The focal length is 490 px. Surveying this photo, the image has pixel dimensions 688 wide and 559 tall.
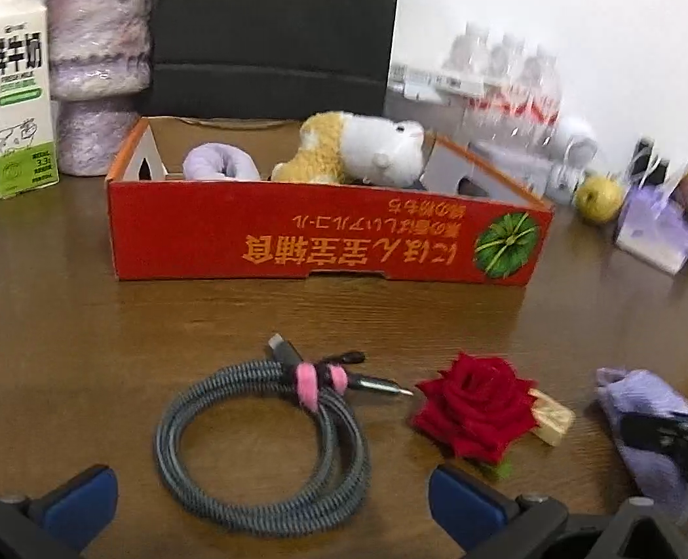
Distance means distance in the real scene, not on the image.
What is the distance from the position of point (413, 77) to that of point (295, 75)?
0.14 meters

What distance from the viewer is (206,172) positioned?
33.3 cm

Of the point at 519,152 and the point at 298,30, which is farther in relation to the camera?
the point at 519,152

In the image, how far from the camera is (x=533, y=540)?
75 millimetres

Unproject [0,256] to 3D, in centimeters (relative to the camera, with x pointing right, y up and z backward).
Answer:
(-26.5, 2.7, -31.4)

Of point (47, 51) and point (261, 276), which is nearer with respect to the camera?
point (261, 276)

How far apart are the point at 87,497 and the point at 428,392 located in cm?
16.8

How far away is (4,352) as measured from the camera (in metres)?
0.22

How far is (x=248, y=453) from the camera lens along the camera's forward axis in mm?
198

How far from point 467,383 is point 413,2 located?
564 millimetres

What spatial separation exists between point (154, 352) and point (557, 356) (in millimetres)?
258

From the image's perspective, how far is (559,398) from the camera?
269 mm

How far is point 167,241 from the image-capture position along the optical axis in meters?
0.29

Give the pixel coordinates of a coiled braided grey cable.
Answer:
(265, 436)

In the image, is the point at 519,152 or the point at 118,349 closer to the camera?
the point at 118,349

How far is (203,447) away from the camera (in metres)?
0.20

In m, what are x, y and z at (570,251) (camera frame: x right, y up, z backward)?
(0.251, 0.037, -0.501)

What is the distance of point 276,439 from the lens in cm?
20.8
